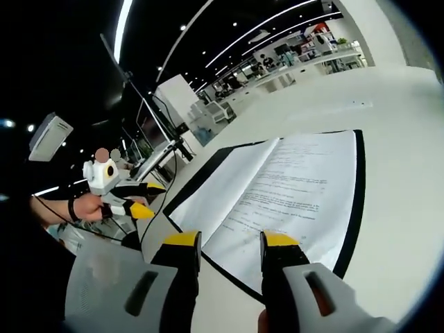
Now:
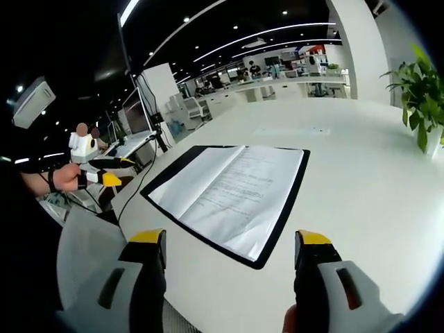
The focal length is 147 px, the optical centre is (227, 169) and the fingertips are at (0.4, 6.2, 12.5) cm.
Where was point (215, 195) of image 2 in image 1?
[248, 213]
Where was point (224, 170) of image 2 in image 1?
[257, 174]
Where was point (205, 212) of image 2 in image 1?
[235, 241]
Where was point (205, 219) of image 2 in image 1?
[236, 251]
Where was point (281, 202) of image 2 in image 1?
[345, 216]
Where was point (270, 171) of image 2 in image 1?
[319, 166]
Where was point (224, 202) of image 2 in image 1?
[261, 224]
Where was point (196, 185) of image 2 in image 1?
[224, 199]
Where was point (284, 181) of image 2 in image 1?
[342, 178]
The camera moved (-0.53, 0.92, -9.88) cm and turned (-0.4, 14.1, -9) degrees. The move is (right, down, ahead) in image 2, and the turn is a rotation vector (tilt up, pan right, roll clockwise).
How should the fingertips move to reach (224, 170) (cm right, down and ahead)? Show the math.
Same point in image 1: (257, 174)
Lens distortion: small
Without the rotation = (257, 174) rotated by (0.4, -14.1, 9) degrees = (220, 175)
Parallax in y = 175 - 170 = 5 px, too small to triangulate
Estimated depth ≈ 38.7 cm
Right of the camera ≈ -0.9 cm
Down from the camera ≈ 0.1 cm
From the fingertips = (right, down, depth) - fingertips = (-0.9, 0.1, 38.7) - (0.4, 6.2, 12.5) = (-1.3, -6.1, 26.2) cm
Between the fingers? no
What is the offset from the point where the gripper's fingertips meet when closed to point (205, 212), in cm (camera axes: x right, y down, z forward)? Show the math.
Same point in image 1: (235, 241)
Lens distortion: too large to triangulate
Estimated depth ≈ 28.2 cm
Right of the camera ≈ -4.5 cm
Down from the camera ≈ 8.6 cm
From the fingertips = (right, down, depth) - fingertips = (-4.5, 8.6, 28.2) - (0.4, 6.2, 12.5) = (-4.9, 2.4, 15.7) cm
Between the fingers? no
